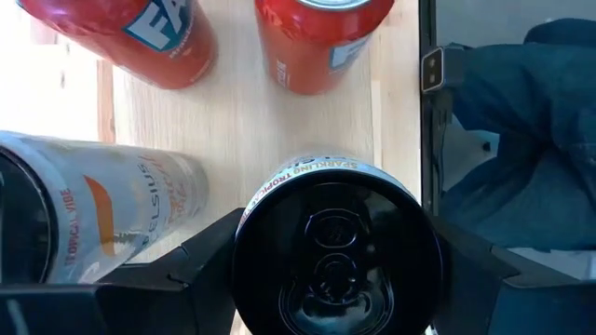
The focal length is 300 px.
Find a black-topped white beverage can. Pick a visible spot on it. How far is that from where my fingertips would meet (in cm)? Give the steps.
Where the fingertips would meet: pixel (327, 222), depth ≈ 11.0 cm
Black-topped white beverage can: pixel (337, 251), depth ≈ 7.9 cm
Ahead = object depth - fingertip depth = 7.9 - 11.0 = -3.1 cm
Right of the fingertips ≈ 0.0 cm
Down from the fingertips ≈ 0.2 cm
Straight-line distance = √(ahead² + right² + down²) = √((-3.1)² + 0.0² + 0.2²) = 3.1 cm
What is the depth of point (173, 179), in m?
0.17
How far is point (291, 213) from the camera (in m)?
0.08
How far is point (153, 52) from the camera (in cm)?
15.7
